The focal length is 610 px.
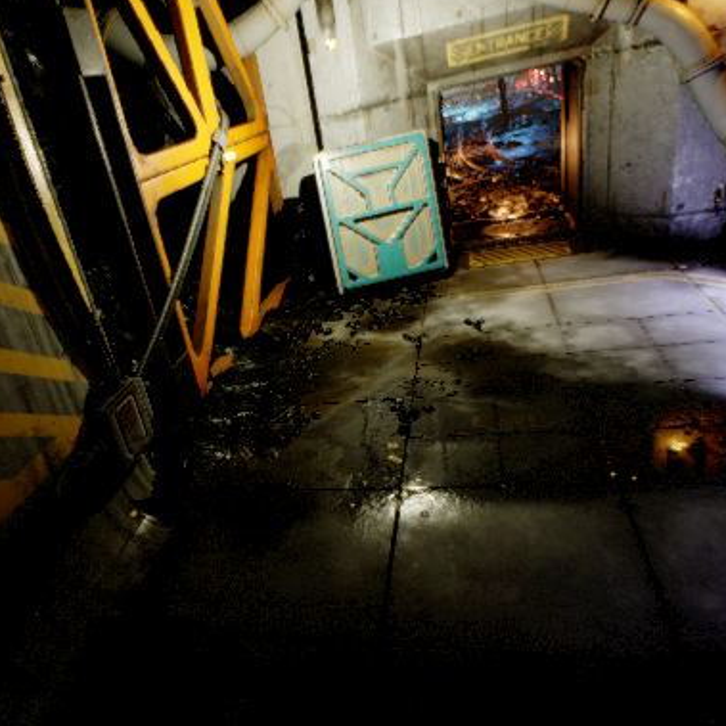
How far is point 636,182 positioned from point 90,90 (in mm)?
7289

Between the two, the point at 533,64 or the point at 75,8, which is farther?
the point at 533,64

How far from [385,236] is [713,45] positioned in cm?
423

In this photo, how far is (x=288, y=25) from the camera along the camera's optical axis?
28.1 ft

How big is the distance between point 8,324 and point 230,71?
241 inches

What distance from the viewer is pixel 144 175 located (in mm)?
5563

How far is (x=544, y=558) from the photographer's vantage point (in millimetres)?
3963

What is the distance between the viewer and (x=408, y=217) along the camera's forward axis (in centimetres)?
907

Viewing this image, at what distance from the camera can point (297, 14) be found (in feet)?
29.3

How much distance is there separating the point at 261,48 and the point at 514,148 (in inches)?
442

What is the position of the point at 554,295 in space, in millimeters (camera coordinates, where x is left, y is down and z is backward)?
(-2294, -790, -8123)

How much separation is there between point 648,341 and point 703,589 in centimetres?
338

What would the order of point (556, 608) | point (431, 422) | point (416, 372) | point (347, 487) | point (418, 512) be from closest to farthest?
point (556, 608) → point (418, 512) → point (347, 487) → point (431, 422) → point (416, 372)

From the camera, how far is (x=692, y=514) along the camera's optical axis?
13.8 ft

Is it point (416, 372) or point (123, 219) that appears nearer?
point (123, 219)

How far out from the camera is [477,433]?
5.40 meters

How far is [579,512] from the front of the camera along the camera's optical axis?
4.33 m

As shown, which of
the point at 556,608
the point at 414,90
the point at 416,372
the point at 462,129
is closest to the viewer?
the point at 556,608

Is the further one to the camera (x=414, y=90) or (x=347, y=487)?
(x=414, y=90)

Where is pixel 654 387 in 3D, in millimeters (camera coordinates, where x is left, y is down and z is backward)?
(-2447, 245, -5724)

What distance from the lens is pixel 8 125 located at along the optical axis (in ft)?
12.0

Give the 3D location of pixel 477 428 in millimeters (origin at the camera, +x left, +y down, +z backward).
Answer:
(-954, 585, -5488)

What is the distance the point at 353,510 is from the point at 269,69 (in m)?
7.25
